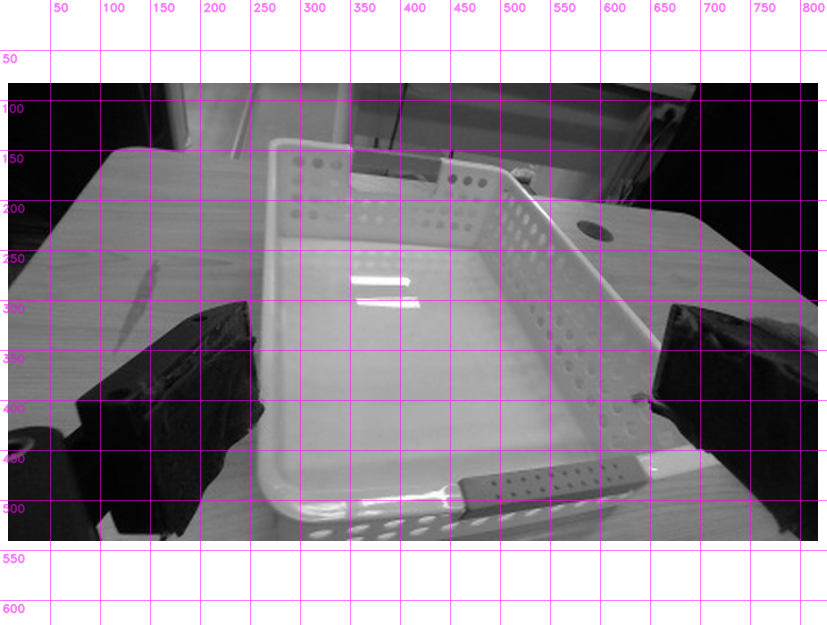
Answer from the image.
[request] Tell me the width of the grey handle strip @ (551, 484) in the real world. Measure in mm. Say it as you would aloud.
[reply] fourteen millimetres
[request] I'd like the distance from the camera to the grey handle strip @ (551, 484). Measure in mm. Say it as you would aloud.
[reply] one hundred sixty-seven millimetres
